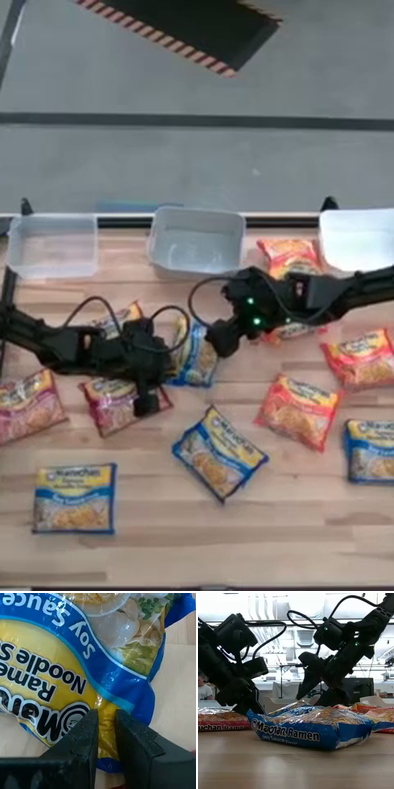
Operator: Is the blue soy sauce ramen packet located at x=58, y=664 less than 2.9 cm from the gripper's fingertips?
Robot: Nope
